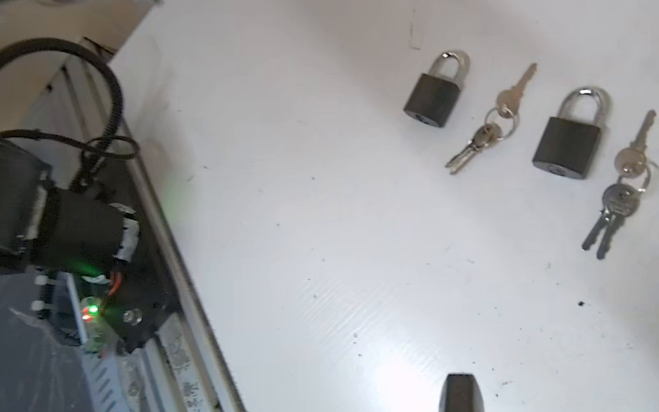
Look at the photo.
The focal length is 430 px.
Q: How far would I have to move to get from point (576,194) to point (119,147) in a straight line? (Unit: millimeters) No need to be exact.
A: 464
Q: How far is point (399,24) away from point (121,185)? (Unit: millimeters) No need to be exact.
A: 313
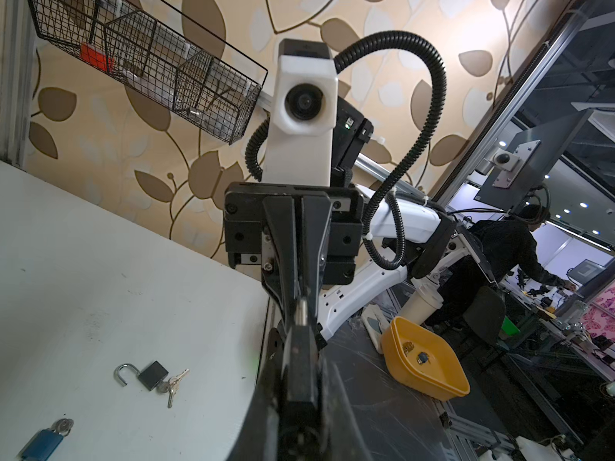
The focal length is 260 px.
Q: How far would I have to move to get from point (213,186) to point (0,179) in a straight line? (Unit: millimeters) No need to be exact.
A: 438
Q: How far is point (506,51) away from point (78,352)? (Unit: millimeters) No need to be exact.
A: 997
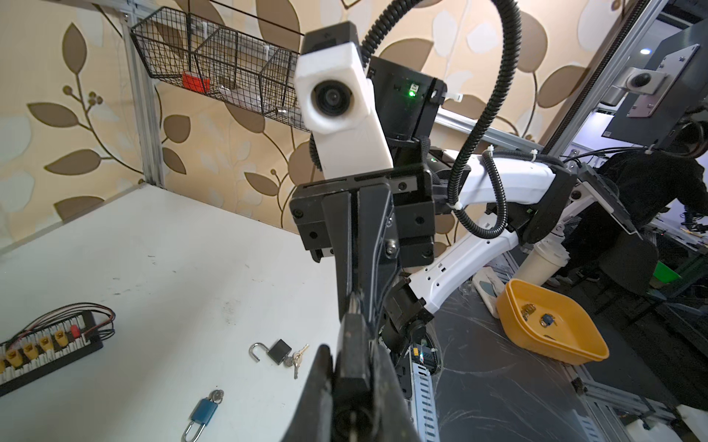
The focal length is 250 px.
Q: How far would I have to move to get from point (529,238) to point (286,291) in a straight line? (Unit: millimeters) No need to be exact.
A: 489
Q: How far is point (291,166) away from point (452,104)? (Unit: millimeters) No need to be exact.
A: 454
